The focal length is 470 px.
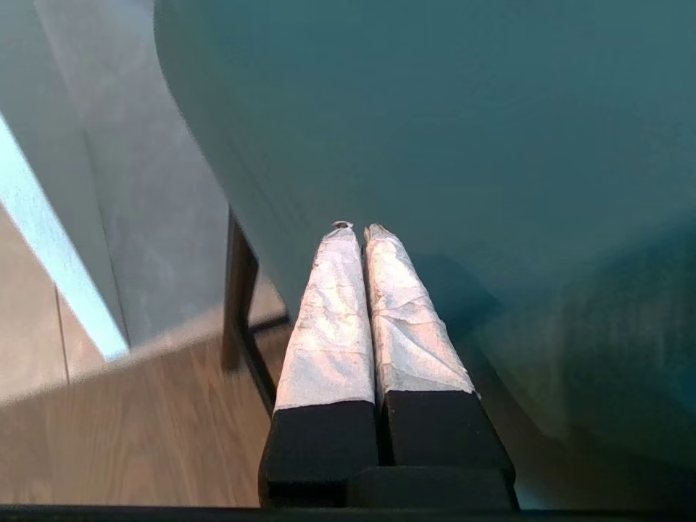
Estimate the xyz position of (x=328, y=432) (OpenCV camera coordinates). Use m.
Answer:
(-0.003, 0.028, 0.077)

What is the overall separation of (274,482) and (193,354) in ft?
2.437

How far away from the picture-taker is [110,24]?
4.244ft

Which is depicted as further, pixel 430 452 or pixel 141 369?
pixel 141 369

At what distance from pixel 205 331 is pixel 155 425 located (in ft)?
0.559

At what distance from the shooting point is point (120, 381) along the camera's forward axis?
0.714 meters

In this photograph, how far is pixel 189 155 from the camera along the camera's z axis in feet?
3.412

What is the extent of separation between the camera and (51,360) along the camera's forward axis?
0.718 m

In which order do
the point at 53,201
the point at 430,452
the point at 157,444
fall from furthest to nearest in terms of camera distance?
the point at 157,444, the point at 53,201, the point at 430,452

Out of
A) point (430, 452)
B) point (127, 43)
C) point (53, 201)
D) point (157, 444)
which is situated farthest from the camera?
point (127, 43)

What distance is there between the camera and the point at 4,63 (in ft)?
1.462

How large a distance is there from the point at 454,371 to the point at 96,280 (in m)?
0.643

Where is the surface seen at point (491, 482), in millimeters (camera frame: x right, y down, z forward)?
(20, 32, 68)

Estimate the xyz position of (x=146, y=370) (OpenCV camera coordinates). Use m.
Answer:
(-0.324, 0.176, 0.731)

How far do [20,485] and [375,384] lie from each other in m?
0.754

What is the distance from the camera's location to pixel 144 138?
1054 mm

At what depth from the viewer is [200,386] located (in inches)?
28.83

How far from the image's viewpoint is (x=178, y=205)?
3.125 feet

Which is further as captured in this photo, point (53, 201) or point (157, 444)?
point (157, 444)

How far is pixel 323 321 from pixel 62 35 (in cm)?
151.2

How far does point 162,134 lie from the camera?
1068mm

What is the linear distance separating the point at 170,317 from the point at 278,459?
784 mm

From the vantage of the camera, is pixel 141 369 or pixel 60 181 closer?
pixel 60 181
